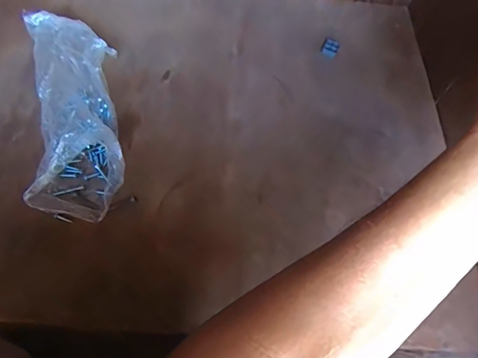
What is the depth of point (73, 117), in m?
0.378
